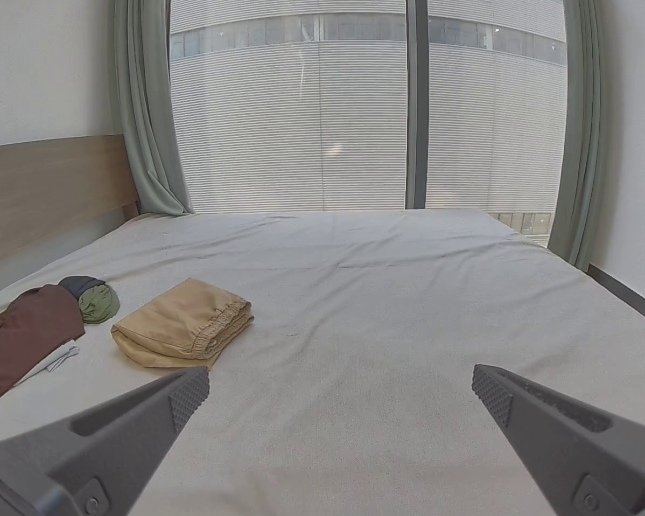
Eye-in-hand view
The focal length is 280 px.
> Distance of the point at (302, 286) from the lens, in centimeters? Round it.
About 73 cm.
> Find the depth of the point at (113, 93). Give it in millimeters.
About 1166 mm.
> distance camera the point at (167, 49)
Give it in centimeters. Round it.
About 123 cm.
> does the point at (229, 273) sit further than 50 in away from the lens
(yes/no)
No.
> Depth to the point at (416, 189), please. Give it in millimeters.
About 1405 mm.
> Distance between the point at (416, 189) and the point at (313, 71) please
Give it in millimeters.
About 852 mm.
